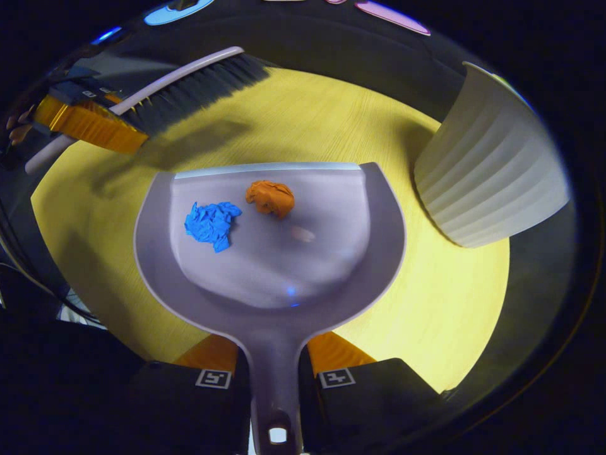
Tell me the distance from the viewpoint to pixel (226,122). about 0.227 m
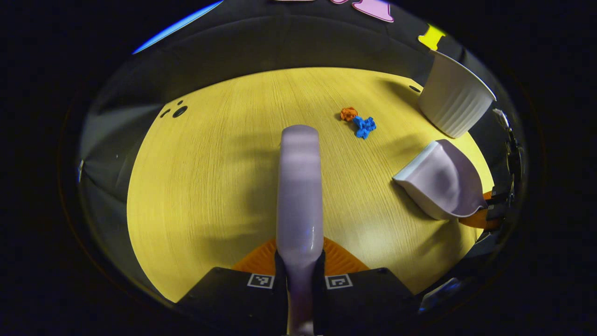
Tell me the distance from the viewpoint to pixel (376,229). about 0.170 m
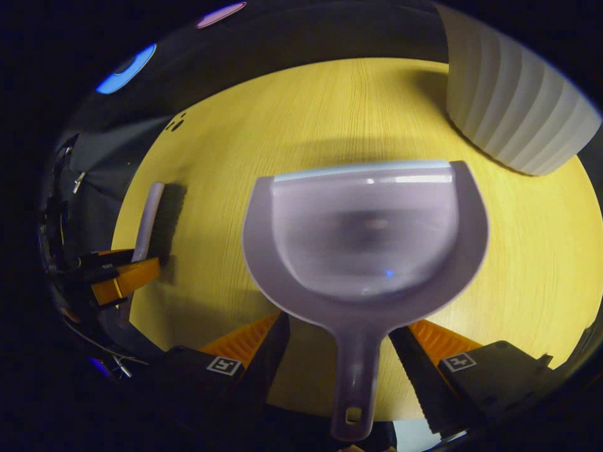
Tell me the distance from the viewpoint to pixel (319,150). about 0.202 m
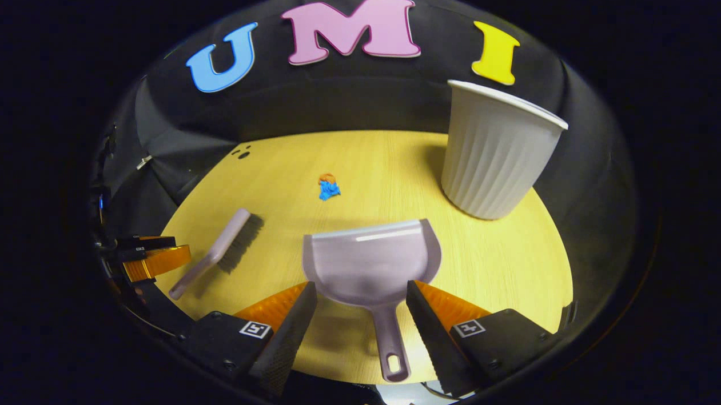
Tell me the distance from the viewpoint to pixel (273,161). about 0.500 m
